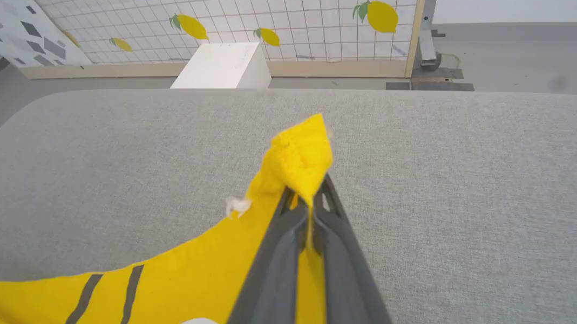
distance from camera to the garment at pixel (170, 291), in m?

0.211 m

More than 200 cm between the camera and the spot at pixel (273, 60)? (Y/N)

N

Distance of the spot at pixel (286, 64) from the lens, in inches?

35.3 in

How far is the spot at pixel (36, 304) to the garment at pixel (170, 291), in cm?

13.1 cm

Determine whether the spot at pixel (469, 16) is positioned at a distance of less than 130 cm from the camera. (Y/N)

Y

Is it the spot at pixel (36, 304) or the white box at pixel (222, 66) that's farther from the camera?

The white box at pixel (222, 66)

